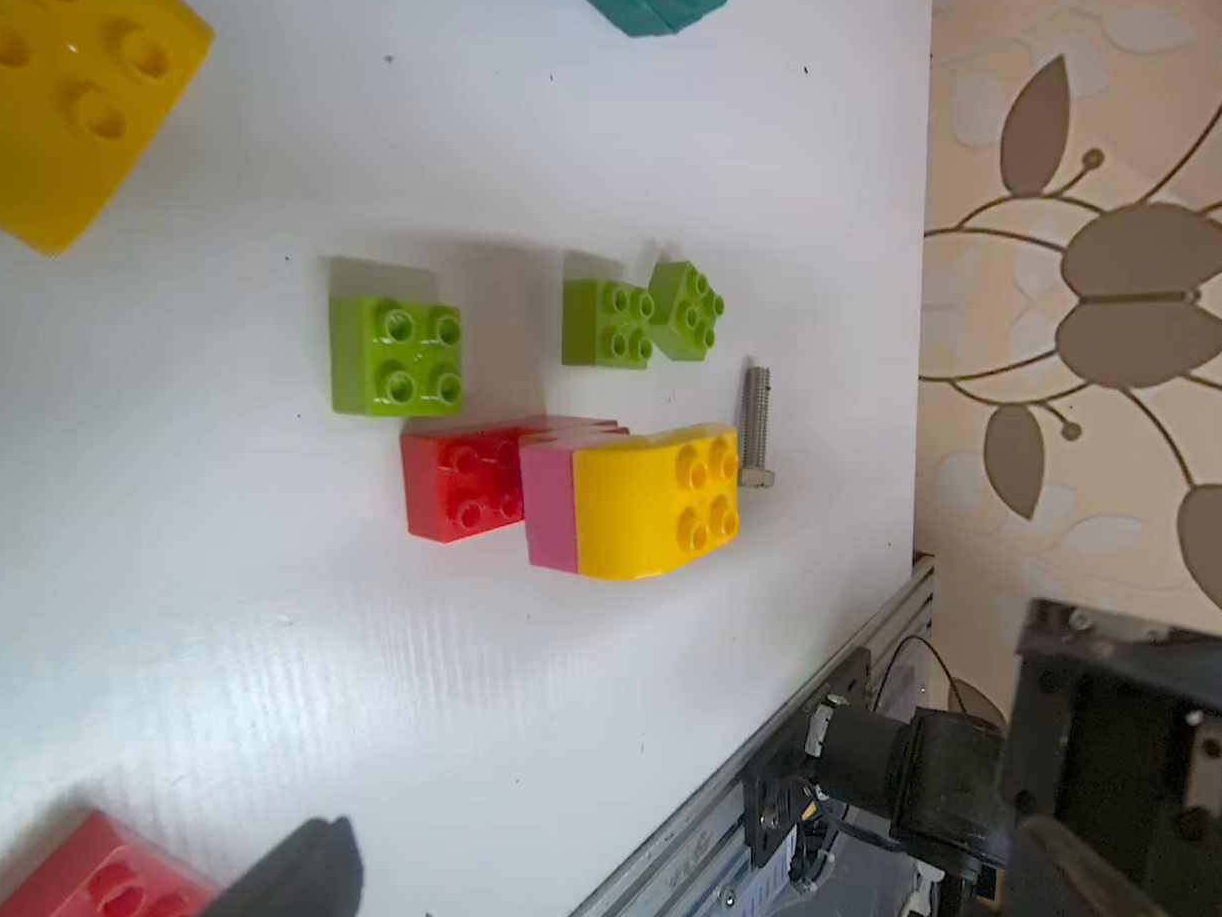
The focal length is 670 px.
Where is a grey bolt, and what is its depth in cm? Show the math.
Location: (756, 428)
Edge pixels: (753, 363), (757, 488)
Size in pixels = √((757 − 753)² + (488 − 363)²) = 125 px
True size ≈ 6.7 cm
Depth = focal length × true size ÷ size in pixels = 670 × 6.7 ÷ 125 = 35.9 cm
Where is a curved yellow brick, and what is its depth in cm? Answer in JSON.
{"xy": [31, 70], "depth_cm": 12.7}
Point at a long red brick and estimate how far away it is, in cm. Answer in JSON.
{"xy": [78, 915], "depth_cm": 14.4}
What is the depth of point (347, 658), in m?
0.21
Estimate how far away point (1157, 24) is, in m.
0.56
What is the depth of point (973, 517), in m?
0.72
